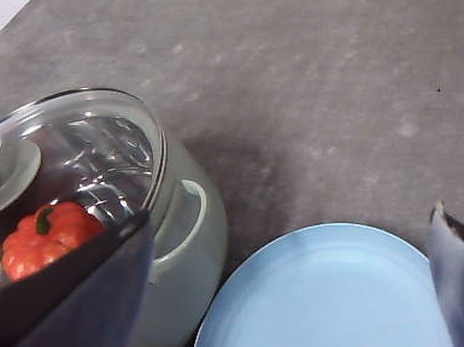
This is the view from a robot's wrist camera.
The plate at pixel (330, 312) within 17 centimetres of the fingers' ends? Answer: No.
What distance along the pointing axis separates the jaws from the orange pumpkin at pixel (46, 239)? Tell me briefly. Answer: 24.9 centimetres along the approach axis.
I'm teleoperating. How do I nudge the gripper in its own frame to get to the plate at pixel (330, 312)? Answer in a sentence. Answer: The fingertips will meet the plate at pixel (330, 312) after a gripper-frame move of 3.1 centimetres to the right, 21.8 centimetres down and 22.1 centimetres forward.
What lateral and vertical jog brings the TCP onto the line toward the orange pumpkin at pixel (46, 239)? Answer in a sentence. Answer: Move 19.1 centimetres to the left and 17.0 centimetres down.
